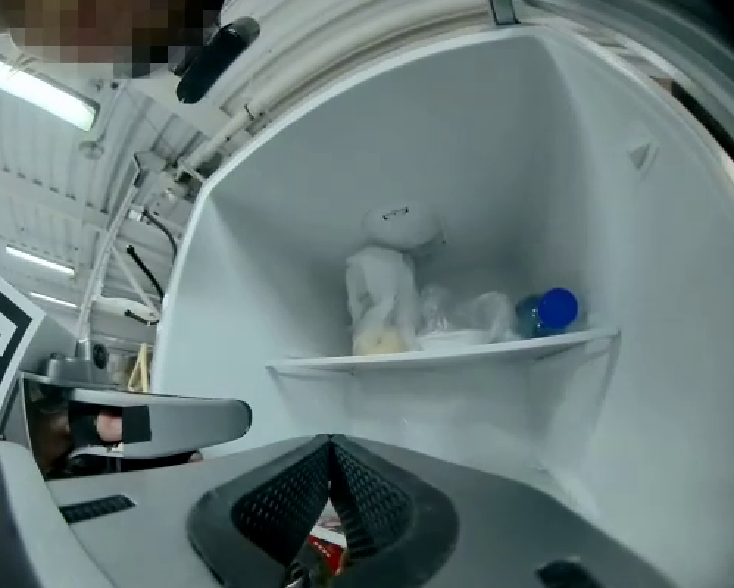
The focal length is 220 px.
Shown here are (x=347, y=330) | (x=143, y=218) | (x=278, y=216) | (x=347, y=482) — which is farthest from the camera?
(x=143, y=218)

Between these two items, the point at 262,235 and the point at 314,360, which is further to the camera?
the point at 262,235

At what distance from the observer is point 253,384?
10.55 inches

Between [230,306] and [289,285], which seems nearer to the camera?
[230,306]

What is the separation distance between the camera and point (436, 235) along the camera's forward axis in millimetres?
383

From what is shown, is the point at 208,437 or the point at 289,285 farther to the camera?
the point at 289,285

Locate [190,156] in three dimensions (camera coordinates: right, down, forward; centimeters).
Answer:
(-124.1, -106.6, 121.4)

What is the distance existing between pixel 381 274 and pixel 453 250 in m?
0.173

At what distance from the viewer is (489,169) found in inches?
10.32

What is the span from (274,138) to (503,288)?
0.461 metres

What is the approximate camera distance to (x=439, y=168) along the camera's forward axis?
10.39 inches

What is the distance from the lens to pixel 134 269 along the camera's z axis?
86.9 centimetres

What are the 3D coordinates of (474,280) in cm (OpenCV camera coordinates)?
(22.8, -3.2, 46.3)

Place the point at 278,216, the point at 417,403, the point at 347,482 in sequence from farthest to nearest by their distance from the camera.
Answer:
the point at 417,403 → the point at 278,216 → the point at 347,482

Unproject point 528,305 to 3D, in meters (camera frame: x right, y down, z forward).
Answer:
(0.201, 0.009, 0.253)

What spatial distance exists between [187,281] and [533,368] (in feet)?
1.914

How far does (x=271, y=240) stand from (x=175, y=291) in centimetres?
19.3

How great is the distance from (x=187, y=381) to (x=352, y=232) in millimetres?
322

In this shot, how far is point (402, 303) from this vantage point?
358mm

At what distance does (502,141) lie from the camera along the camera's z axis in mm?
224

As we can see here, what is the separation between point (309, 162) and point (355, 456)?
294 mm

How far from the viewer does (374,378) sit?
509 millimetres

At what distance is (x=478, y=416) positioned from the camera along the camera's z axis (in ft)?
1.293
